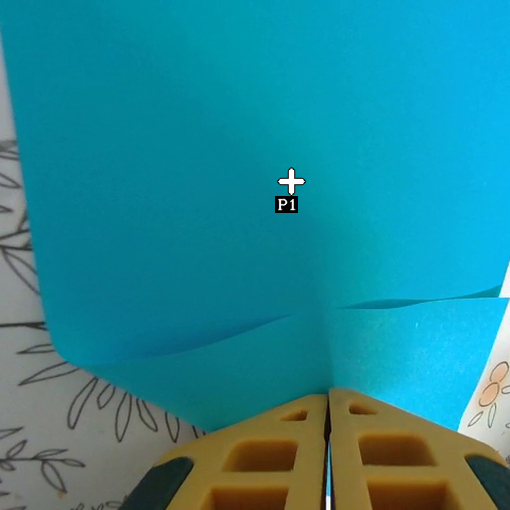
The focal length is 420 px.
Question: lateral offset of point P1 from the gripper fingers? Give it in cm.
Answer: 0.6 cm left

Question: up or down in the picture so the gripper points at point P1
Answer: up

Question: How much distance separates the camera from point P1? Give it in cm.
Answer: 6.9 cm

